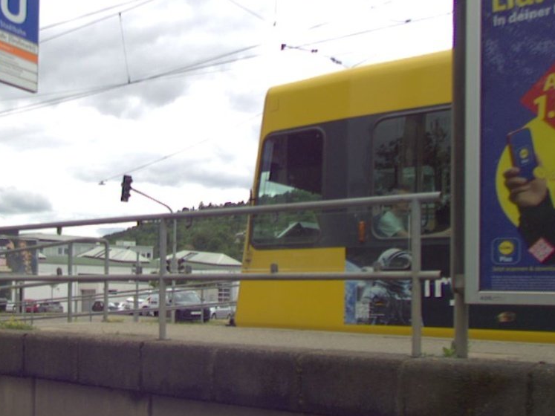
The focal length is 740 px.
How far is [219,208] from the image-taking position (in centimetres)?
513

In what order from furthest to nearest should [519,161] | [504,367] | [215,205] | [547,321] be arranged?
[547,321] → [215,205] → [519,161] → [504,367]

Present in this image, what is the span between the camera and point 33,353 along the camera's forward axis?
5.47 meters

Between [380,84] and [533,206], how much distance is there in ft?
10.8

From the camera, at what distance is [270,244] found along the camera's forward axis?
301 inches

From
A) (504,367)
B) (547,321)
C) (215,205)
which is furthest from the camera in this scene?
(547,321)

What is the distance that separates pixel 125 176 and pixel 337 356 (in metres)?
25.3

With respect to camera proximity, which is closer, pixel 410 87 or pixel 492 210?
pixel 492 210

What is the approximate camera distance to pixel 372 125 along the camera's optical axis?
23.9ft

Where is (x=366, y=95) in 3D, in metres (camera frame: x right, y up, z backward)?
(0.78, 1.00, -7.31)

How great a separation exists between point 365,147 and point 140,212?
8.54 feet

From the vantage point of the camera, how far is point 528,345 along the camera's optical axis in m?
4.79

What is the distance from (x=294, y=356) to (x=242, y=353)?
406 millimetres

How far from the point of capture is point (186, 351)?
478 centimetres

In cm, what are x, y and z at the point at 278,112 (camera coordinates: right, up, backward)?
(-2, 93, -776)

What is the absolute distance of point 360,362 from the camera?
4.21m

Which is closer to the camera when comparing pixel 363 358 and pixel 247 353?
pixel 363 358

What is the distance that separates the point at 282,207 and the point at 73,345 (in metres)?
1.87

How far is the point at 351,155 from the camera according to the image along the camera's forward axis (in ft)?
23.8

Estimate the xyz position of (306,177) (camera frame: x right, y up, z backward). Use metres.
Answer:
(0.28, 0.32, -8.64)

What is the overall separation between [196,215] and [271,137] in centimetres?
280

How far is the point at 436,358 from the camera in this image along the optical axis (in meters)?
4.03

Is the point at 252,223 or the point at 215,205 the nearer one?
the point at 215,205
